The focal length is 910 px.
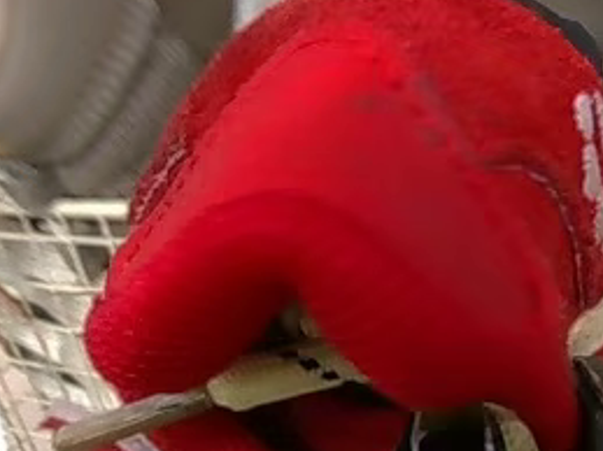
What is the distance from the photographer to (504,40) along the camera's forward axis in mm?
89

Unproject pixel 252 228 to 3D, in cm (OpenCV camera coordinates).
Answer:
(-0.3, 0.0, 6.7)

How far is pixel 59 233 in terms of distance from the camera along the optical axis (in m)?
0.202

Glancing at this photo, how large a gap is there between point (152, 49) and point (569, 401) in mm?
122

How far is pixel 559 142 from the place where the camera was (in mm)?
86

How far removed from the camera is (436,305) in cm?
6.7

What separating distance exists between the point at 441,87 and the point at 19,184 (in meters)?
0.137

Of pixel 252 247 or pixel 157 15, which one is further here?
pixel 157 15

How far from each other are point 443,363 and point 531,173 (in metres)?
0.022

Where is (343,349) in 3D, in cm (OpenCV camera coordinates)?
(0.3, 1.0, 7.1)

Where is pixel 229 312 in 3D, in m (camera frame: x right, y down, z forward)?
(-0.006, 0.007, 0.074)

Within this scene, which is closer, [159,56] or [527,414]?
[527,414]

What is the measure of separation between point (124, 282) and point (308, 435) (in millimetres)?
29

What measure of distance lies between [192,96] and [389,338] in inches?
1.76

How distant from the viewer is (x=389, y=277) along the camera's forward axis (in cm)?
6.6

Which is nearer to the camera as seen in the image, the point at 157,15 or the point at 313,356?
the point at 313,356

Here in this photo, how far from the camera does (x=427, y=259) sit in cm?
6.7

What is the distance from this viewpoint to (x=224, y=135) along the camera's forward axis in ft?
0.250

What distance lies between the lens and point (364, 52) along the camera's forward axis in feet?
0.250

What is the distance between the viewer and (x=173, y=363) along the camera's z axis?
82 mm

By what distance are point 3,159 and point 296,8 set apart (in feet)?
0.388
